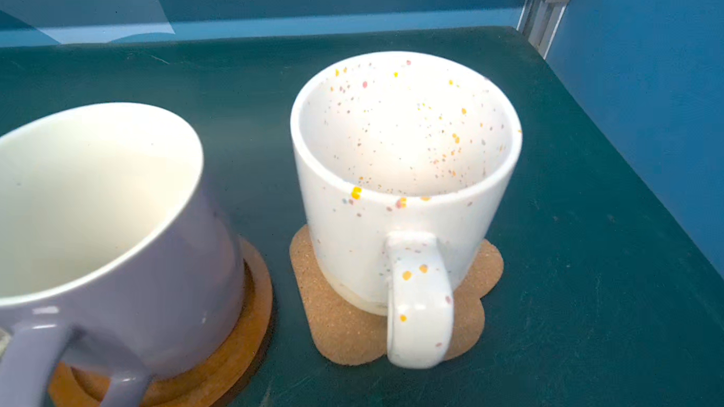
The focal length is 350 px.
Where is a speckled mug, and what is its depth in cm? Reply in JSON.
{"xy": [404, 127], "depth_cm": 17.9}
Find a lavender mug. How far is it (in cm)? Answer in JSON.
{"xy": [71, 237], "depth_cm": 15.1}
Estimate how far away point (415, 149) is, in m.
0.185
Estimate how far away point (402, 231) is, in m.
0.118
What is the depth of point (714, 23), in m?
0.243
